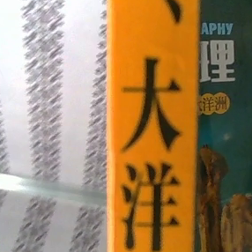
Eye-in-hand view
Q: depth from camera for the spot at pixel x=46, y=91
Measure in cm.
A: The spot at pixel x=46, y=91 appears at a camera distance of 73.7 centimeters.
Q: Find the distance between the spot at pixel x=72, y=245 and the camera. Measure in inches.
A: The distance from the camera to the spot at pixel x=72, y=245 is 34.9 inches.
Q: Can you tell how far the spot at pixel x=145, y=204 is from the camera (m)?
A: The z-distance from the camera to the spot at pixel x=145, y=204 is 0.049 meters.
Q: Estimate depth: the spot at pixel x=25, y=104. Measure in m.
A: In camera coordinates, the spot at pixel x=25, y=104 has a depth of 0.774 meters.
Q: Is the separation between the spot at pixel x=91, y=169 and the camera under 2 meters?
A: yes
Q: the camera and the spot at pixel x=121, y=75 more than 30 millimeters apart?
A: yes
